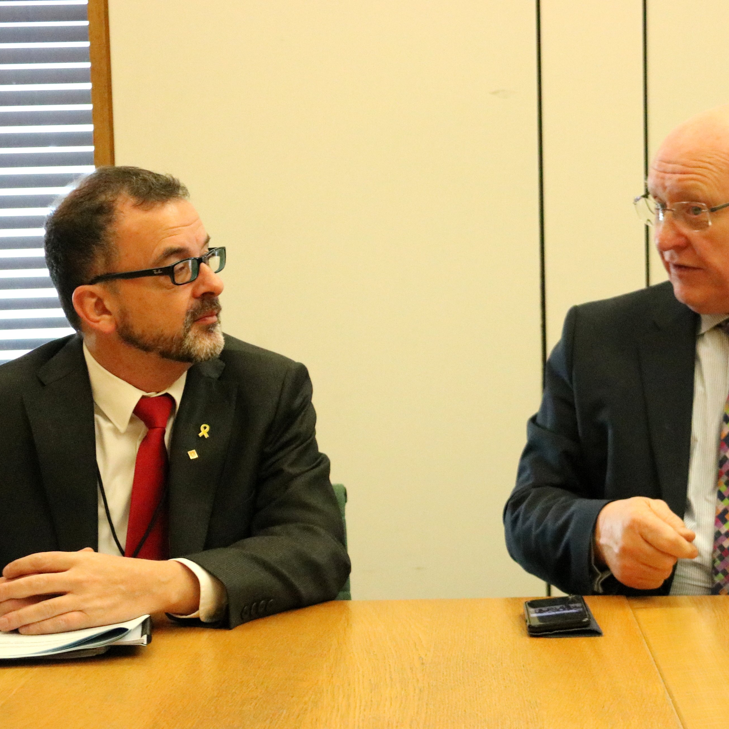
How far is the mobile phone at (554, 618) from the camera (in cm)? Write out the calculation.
Opposite edges: (525, 620), (590, 612)
True size across the view ≈ 9.9 cm
Apparent size = √((590 - 525)² + (620 - 612)²) = 65 px
Focal length ≈ 1010 px
Depth = focal length × true size / apparent size = 1010 × 9.9 / 65 = 153.8 cm
